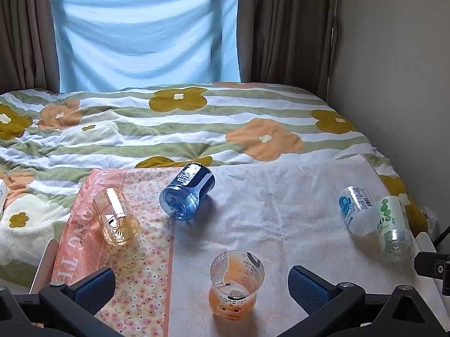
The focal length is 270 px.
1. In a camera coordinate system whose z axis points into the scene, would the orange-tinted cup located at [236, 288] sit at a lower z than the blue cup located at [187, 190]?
Yes
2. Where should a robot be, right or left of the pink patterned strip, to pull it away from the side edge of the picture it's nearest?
Right
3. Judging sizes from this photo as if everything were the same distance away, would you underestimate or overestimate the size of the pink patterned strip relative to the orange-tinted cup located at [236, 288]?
Underestimate
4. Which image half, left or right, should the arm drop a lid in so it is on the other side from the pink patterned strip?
Right
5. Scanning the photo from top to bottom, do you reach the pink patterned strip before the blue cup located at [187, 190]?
No
